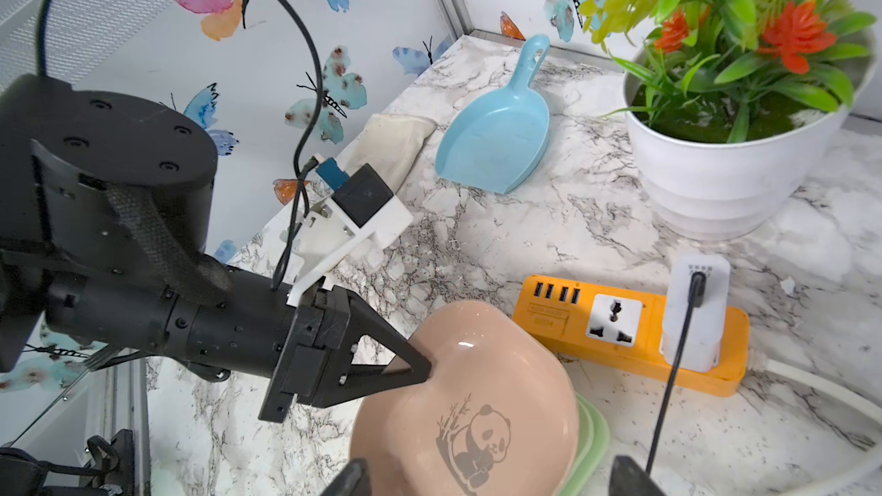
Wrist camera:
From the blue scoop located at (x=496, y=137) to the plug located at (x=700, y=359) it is 33 cm.
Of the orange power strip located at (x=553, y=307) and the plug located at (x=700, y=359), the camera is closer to the plug.
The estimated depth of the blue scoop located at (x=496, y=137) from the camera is 45 cm.
